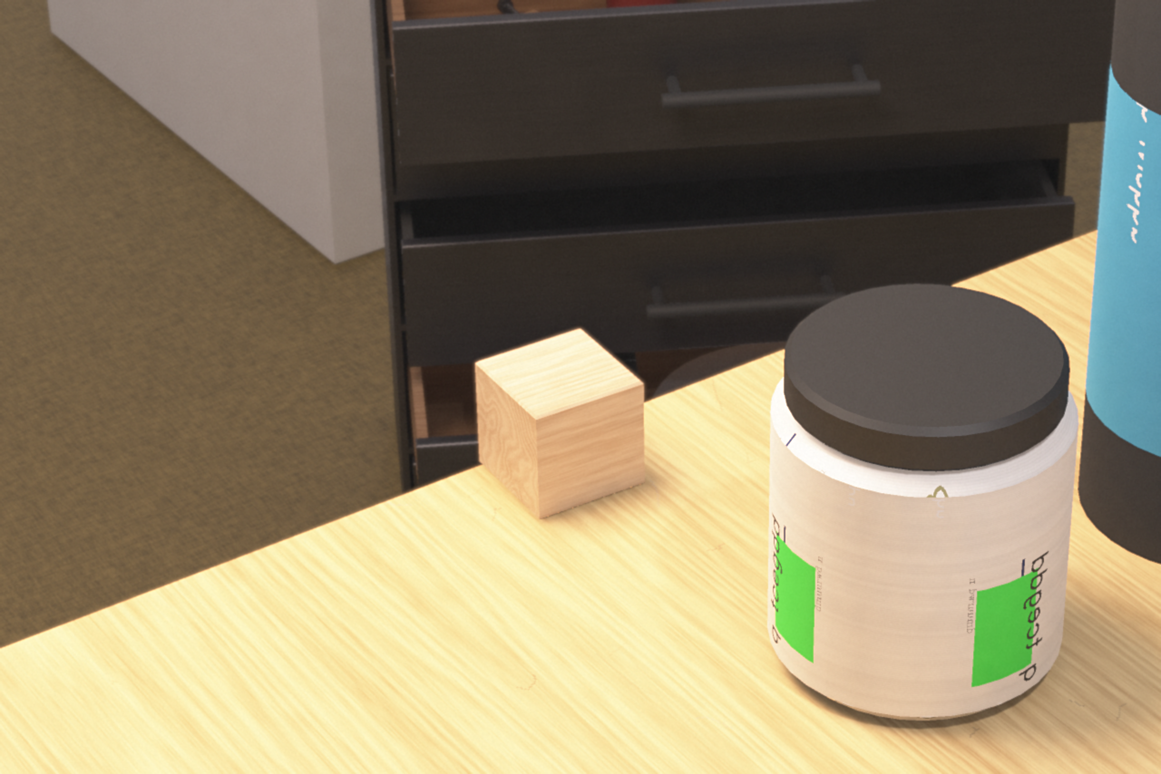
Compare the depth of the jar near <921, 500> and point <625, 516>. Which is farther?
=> Point <625, 516>.
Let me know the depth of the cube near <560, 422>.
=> 101.4 cm.
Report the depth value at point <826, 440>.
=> 89.8 cm.
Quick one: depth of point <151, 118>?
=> 325.7 cm.
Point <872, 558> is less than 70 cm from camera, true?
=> No.
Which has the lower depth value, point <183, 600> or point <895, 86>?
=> Point <183, 600>.
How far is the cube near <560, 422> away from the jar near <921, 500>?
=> 16.3 cm.
